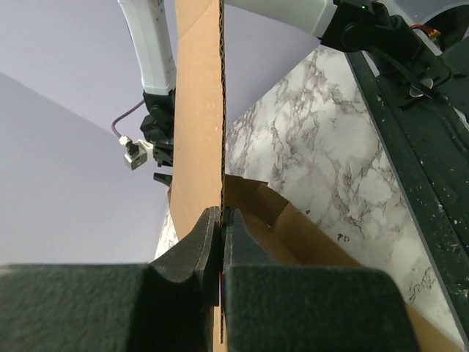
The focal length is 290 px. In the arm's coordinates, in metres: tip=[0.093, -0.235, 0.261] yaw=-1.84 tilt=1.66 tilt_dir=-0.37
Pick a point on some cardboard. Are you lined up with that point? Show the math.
Cardboard: pixel (279, 226)
Going straight down, the gripper lands at: (438, 332)
Gap right in the image ≈ -0.152 m
Gap up in the image ≈ 0.205 m
Image right, in the arm's axes = (cos(yaw), sin(yaw)) = (cos(-1.84), sin(-1.84)) = (-0.266, -0.964)
Image up, in the arm's axes = (-sin(yaw), cos(yaw)) = (0.964, -0.266)
Move = gap right * image right + gap up * image up = -0.152 * (-0.266, -0.964) + 0.205 * (0.964, -0.266) = (0.238, 0.092) m
Goal = tip + move = (0.093, -0.235) + (0.238, 0.092) = (0.331, -0.143) m
Distance to move = sqrt(0.238^2 + 0.092^2) = 0.255 m
Lined up (within 0.02 m)? 0.255 >= 0.02, so no
